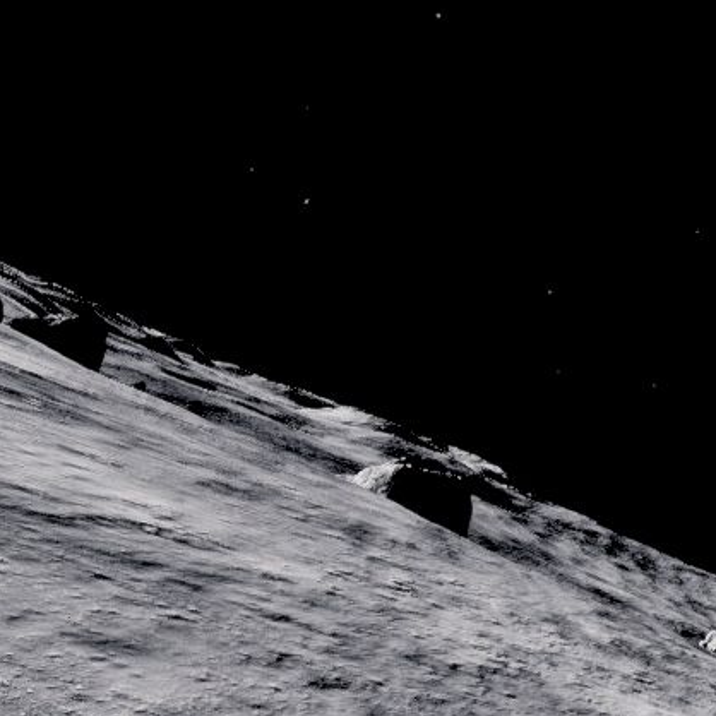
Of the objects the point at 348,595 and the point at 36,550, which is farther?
the point at 348,595

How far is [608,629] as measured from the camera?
29677mm

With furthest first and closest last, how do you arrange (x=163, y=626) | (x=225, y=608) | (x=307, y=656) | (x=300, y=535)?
1. (x=300, y=535)
2. (x=225, y=608)
3. (x=307, y=656)
4. (x=163, y=626)

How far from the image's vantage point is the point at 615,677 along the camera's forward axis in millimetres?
19700

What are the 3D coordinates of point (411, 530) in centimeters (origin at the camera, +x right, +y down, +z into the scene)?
(395, 1277, 3817)

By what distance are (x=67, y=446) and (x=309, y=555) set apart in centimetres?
1059

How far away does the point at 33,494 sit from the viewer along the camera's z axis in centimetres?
1479

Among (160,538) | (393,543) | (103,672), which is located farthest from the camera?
(393,543)

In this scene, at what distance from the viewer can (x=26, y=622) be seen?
27.7 feet

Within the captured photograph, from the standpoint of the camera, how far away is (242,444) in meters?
46.7

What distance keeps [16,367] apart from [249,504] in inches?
857

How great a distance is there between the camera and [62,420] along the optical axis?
88.1ft

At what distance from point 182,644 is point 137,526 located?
6.65m

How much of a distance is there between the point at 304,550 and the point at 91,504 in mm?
7967

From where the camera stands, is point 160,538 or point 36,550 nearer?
point 36,550

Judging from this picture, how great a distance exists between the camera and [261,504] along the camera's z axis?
87.0 ft

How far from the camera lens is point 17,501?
1379cm

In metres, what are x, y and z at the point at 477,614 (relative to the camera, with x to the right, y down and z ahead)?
(4.98, 10.85, 21.45)

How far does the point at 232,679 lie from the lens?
899cm

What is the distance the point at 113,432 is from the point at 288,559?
15.2 m

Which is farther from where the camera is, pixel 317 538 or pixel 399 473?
pixel 399 473

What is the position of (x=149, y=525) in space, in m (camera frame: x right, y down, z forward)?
(-6.09, 5.08, 16.09)

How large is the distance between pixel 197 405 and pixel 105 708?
59422 mm
